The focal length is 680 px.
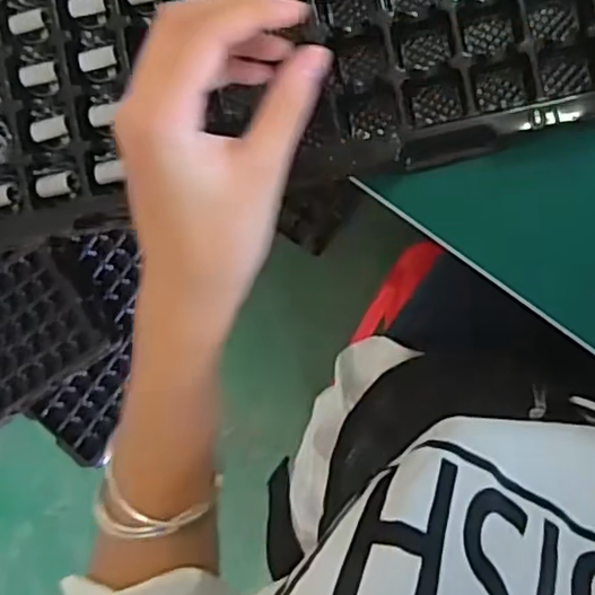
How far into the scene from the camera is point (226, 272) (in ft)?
0.92

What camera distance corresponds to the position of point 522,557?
28.9 centimetres

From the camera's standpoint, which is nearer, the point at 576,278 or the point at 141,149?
the point at 141,149

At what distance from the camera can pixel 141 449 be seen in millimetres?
343

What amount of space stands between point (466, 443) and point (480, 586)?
0.06 meters

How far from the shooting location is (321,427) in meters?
0.51

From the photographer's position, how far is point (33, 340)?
1.26 m

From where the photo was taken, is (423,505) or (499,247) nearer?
(423,505)

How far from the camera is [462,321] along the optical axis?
556mm

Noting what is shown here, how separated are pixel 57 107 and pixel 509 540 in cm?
33.1

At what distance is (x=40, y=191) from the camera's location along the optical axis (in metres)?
0.41

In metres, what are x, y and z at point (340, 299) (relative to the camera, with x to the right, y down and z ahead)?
(0.077, -0.004, 1.144)

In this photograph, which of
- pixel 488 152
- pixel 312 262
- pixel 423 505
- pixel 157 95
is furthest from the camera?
pixel 312 262

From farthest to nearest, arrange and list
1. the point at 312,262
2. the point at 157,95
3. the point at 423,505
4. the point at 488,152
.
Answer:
the point at 312,262
the point at 488,152
the point at 423,505
the point at 157,95

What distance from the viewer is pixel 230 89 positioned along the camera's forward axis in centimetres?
30.7

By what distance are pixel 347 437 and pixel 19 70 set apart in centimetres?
30.4

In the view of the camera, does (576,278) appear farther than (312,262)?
No

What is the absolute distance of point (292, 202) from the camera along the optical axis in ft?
3.62

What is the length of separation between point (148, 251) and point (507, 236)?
0.20 m

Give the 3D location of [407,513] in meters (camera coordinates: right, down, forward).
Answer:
(0.045, 0.080, 0.282)

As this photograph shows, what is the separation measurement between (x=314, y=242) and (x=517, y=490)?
832 mm

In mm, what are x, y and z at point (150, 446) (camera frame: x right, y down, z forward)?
(-62, 62, 337)

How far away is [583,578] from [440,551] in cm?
6.8
